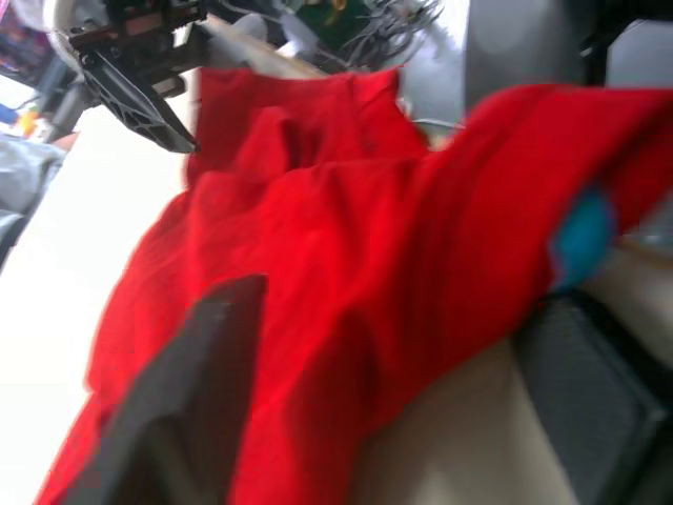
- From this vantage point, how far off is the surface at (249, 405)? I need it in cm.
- 8 cm
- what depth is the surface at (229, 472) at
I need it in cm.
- 7 cm
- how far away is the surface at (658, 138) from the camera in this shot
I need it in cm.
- 7 cm
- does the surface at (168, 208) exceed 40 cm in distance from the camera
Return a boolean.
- false
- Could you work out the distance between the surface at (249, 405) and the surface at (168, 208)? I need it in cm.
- 19 cm
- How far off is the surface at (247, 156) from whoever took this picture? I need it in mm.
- 220 mm
